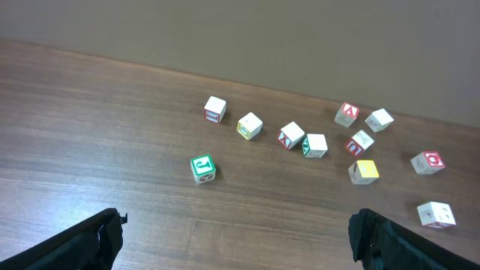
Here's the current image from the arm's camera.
Is the gripper's right side, from the camera's view, the side facing the white bird cube at pixel (436, 214)? -> yes
Which of the white bird cube at pixel (436, 214) or the green-faced cube at pixel (204, 169) survives longer if the picture is cropped downward from its top? -> the white bird cube
After mirroring the image horizontally, which of the two has the larger x coordinate, the white bird cube at pixel (436, 214) or the green-faced cube at pixel (204, 169)? -> the green-faced cube
